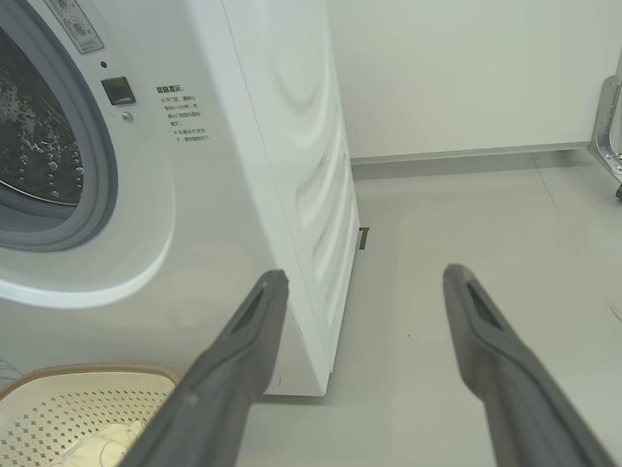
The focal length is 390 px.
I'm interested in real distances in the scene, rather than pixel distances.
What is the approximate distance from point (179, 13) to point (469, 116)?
77.7 centimetres

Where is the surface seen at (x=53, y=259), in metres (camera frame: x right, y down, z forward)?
(-0.306, 0.031, 0.517)

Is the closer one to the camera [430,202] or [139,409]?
[139,409]

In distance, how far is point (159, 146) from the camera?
1.204ft

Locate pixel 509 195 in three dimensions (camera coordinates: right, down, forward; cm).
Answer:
(46.7, -8.9, 88.5)

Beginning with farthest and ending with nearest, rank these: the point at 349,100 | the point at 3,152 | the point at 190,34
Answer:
1. the point at 349,100
2. the point at 3,152
3. the point at 190,34

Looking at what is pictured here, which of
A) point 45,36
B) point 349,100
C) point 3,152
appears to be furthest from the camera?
point 349,100

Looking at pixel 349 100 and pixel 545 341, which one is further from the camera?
pixel 349 100

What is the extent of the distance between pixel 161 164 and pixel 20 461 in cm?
47.8

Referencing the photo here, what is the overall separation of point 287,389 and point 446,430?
223 millimetres

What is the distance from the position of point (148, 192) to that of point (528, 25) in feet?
2.610

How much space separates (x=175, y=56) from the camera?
0.298m

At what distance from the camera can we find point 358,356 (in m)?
0.639

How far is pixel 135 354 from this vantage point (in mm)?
578

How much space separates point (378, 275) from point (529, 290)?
27.8cm

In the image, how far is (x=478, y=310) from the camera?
100 millimetres

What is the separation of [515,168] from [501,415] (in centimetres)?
103.8

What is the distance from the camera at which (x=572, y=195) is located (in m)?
0.840

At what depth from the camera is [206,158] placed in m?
0.347

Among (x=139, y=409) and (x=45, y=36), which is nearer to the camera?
(x=45, y=36)

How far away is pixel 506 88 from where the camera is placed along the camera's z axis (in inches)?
32.99

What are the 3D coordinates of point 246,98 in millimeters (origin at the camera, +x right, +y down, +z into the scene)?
(-55, -116, 349)

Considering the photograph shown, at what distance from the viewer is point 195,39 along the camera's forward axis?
289mm
